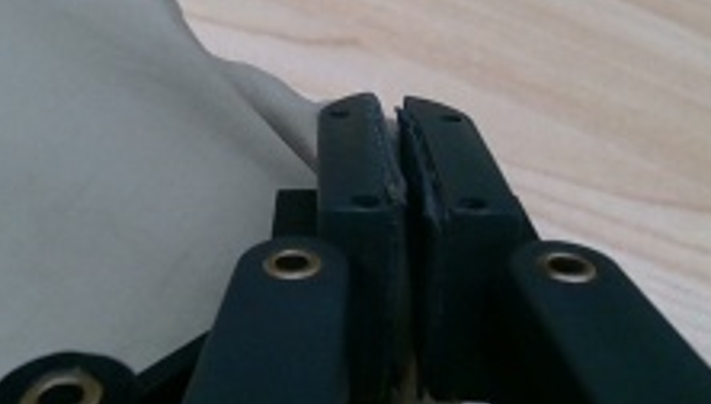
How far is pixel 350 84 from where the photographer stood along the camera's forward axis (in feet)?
0.59

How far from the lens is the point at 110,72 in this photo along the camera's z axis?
0.14m

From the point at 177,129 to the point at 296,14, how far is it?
0.07m

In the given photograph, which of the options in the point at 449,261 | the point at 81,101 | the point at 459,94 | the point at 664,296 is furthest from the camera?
the point at 459,94

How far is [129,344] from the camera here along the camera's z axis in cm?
11.3

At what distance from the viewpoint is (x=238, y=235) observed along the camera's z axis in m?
0.13

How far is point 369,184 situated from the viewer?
0.270 ft

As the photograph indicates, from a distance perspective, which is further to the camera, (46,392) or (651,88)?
(651,88)

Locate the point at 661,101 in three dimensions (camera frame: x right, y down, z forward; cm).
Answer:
(8.3, -2.8, 19.0)

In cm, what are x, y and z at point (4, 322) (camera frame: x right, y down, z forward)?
(-5.8, 2.0, 11.5)

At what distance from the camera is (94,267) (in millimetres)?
122

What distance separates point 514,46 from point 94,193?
12.0 centimetres

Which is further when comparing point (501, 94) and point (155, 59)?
point (501, 94)

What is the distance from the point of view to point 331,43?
18.6cm

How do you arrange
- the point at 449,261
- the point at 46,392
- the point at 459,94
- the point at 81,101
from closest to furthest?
the point at 46,392
the point at 449,261
the point at 81,101
the point at 459,94

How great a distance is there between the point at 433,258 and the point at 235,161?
65mm

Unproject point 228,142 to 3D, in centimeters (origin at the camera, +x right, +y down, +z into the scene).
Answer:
(-2.5, -1.2, 13.6)

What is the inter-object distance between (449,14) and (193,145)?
0.310 feet

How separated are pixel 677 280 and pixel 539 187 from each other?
37mm

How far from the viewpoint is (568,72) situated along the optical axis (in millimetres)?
191

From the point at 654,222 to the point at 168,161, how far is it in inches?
4.56

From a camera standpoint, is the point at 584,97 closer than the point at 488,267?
No

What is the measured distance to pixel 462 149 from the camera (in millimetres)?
90
